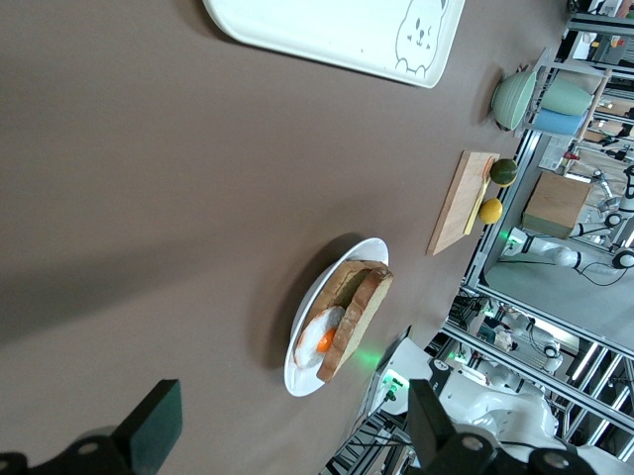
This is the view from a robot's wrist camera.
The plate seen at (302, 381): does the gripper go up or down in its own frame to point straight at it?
down

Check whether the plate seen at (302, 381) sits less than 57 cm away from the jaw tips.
Yes.

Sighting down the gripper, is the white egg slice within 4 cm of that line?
No.

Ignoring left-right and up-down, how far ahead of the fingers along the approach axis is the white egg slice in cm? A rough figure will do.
29

